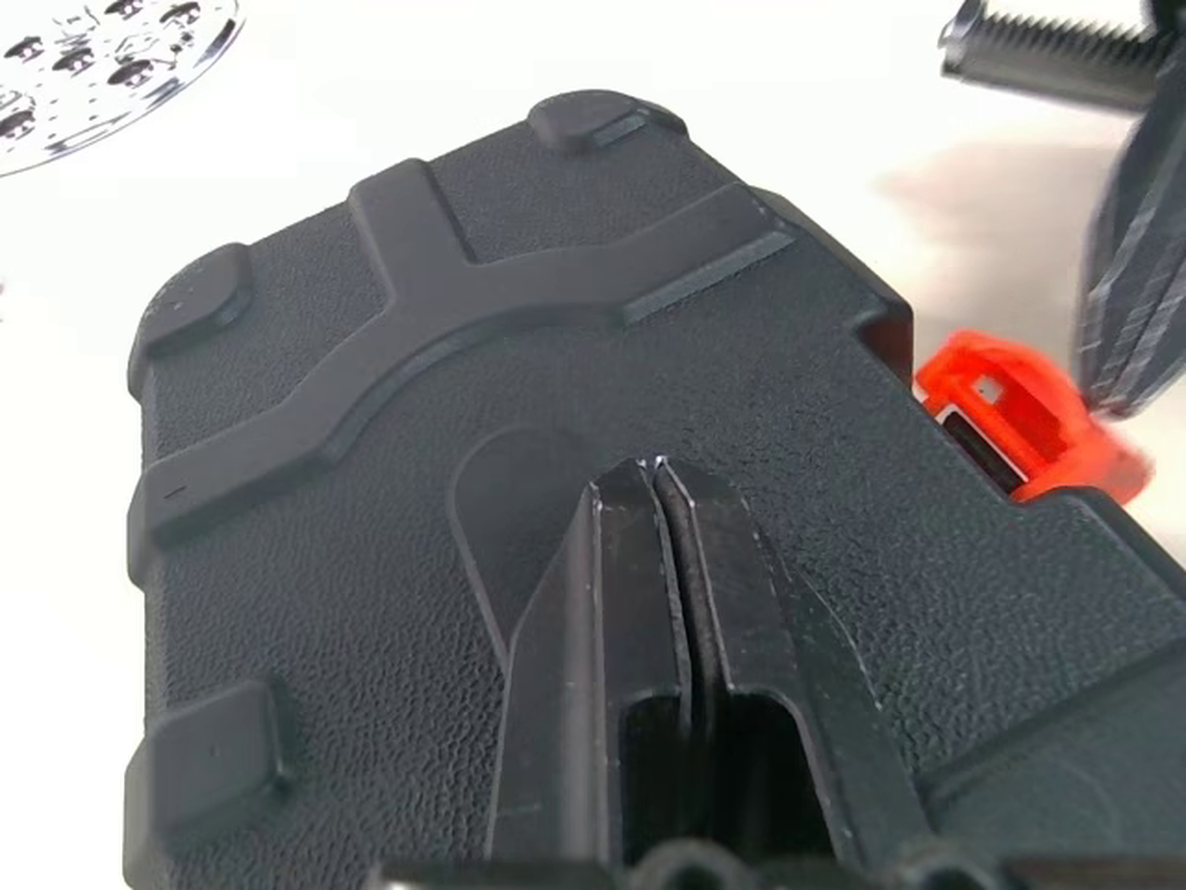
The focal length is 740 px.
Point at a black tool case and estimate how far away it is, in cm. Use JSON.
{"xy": [521, 495], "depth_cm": 11.1}
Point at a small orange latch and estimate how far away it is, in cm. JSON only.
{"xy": [990, 388], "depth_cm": 11.3}
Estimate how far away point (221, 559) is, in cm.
11.7
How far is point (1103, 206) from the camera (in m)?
0.123
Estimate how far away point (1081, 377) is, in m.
0.115
